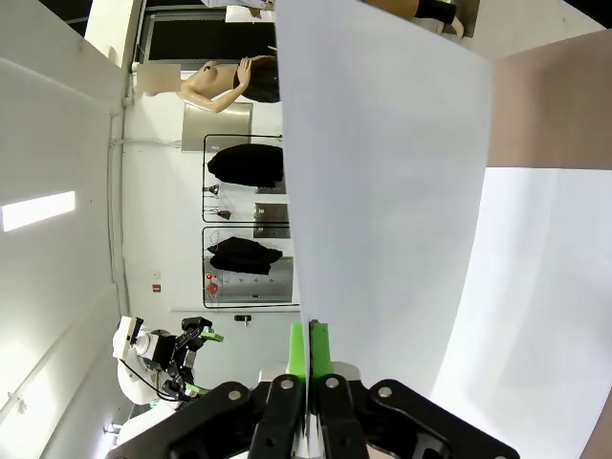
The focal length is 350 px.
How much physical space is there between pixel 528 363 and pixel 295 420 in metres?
0.225

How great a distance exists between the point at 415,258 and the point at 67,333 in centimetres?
326.9

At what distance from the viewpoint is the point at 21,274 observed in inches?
73.23

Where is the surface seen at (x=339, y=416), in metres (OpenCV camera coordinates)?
(0.009, 0.048, 0.084)

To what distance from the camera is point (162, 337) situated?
56.6 cm

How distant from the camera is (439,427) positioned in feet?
0.254

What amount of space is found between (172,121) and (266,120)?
114.1cm

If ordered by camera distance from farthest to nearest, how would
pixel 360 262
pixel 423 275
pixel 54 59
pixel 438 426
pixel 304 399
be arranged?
pixel 54 59, pixel 423 275, pixel 360 262, pixel 304 399, pixel 438 426

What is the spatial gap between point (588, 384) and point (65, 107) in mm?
3453

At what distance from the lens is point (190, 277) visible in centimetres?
425.1

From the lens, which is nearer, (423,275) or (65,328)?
(423,275)

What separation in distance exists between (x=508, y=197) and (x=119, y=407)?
4.532 meters

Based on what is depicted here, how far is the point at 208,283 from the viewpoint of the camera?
14.418ft

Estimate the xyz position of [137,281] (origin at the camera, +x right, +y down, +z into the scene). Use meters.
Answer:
(-2.212, 0.560, 4.090)

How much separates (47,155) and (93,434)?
270.4cm

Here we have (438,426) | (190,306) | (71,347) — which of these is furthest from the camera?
(190,306)

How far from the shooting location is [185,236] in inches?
162.16

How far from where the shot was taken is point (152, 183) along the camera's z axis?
12.741ft

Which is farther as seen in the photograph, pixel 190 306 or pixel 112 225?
pixel 190 306

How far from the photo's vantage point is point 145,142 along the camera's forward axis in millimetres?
3764

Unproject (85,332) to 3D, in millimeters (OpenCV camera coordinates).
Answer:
(-2204, 931, 2846)

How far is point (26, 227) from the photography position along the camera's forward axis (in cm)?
192.9

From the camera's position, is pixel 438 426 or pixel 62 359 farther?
pixel 62 359
